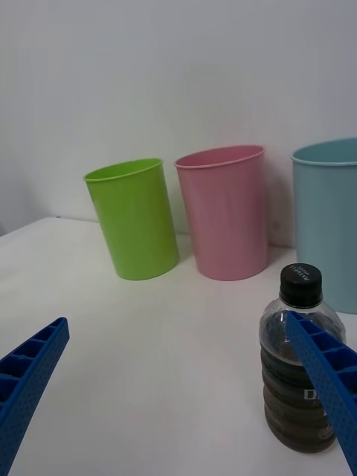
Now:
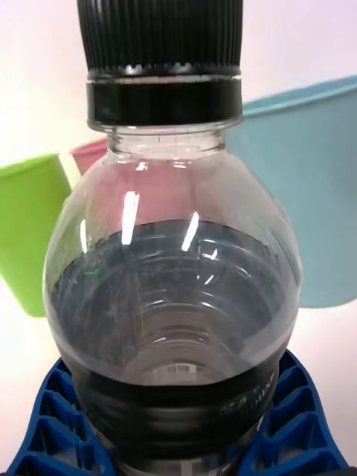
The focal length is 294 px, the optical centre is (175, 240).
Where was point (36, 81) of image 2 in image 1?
[151, 97]
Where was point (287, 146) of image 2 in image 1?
[340, 190]
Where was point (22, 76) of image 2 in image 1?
[142, 92]
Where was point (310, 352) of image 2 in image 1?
hidden
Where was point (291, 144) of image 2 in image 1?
[343, 189]
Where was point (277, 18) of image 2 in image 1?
out of view
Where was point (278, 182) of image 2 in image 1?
[330, 213]
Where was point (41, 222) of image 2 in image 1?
[144, 209]
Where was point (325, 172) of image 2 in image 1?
out of view
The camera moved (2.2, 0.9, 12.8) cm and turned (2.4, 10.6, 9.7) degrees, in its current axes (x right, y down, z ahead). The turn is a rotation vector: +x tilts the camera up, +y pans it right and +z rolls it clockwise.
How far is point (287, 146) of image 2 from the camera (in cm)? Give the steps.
In image 1: (340, 190)
Lens distortion: small
With the camera's turn undone = (340, 190) rotated by (-2.4, -10.6, -9.7) degrees = (265, 185)
Disparity in y = 185 - 146 = 39 px
Pixels from centre = 185 - 240 = -55 px
Depth = (focal length * move down - pixels from centre * move ahead) / disparity = (294 * 0.9 - (-55) * 12.8) / 39 = (264.6 - (-704)) / 39 = 968.6 / 39 = 24.8 cm
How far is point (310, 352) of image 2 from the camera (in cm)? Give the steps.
In image 1: hidden, so can't triangulate
Depth: about 28.3 cm
